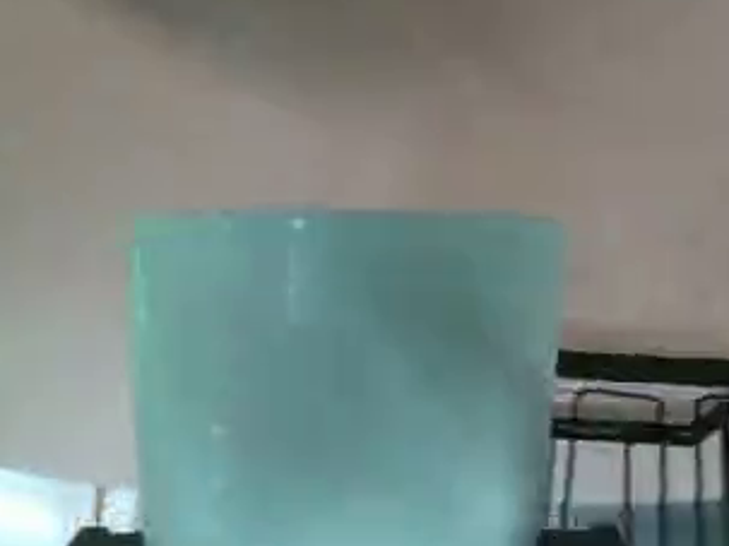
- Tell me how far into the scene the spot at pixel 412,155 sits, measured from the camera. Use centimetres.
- 28.3 centimetres or so.
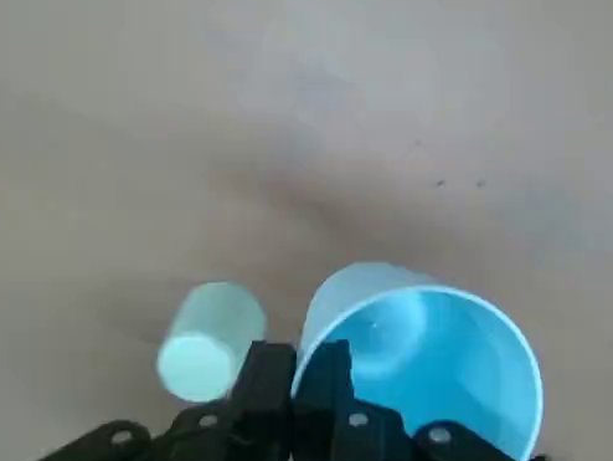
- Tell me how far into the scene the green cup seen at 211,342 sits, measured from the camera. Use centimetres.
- 34.5 centimetres or so.
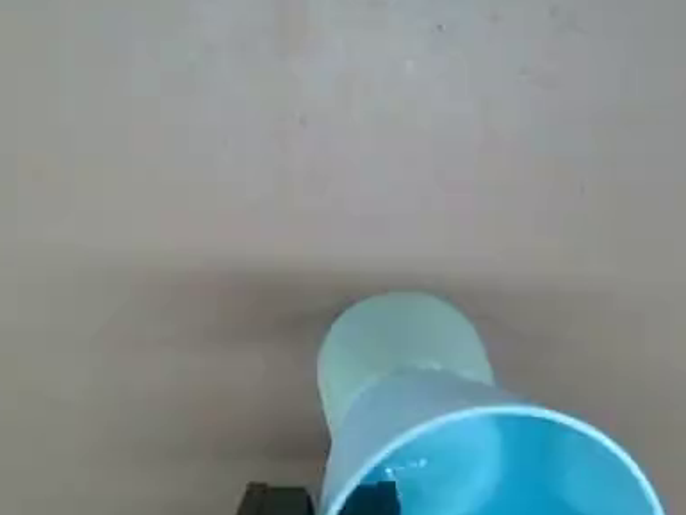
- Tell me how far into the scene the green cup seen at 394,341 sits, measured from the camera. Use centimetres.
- 26.3 centimetres or so.
